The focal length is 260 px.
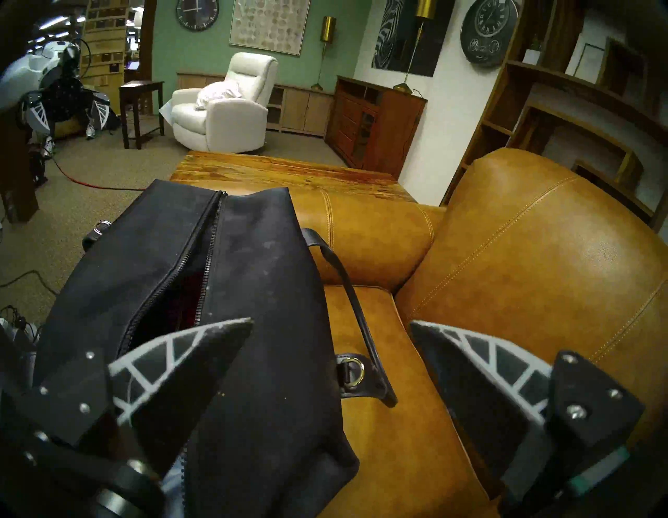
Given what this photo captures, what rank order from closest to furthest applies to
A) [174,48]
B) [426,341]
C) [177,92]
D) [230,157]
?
1. [426,341]
2. [230,157]
3. [177,92]
4. [174,48]

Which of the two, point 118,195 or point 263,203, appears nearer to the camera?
point 263,203

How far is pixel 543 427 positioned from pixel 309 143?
3.91m

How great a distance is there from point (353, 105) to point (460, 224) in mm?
2937

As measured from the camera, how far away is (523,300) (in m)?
0.40

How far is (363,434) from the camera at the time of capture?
0.36 meters

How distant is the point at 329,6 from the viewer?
3235mm

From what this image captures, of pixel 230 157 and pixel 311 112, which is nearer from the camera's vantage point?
pixel 230 157

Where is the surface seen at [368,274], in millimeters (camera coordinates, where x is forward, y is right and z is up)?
(638, 97, -53)

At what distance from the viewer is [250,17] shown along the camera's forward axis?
3097 millimetres

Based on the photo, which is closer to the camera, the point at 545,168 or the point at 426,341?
the point at 426,341

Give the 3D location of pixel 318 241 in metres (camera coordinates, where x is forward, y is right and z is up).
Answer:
(0.337, -0.016, 0.017)

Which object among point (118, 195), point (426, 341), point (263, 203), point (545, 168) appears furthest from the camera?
point (118, 195)

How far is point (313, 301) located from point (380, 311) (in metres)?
0.40

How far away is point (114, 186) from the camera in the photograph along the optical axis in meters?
1.68

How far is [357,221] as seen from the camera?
0.62 m

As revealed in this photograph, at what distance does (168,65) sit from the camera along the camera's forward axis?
3.17 m

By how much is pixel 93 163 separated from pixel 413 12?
3559mm

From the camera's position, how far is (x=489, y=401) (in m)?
0.06

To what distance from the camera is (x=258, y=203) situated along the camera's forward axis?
0.33m

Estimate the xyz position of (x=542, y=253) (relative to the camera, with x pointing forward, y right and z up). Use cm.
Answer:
(40.6, 37.7, 0.1)

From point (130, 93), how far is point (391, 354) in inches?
128.88

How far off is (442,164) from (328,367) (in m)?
2.21
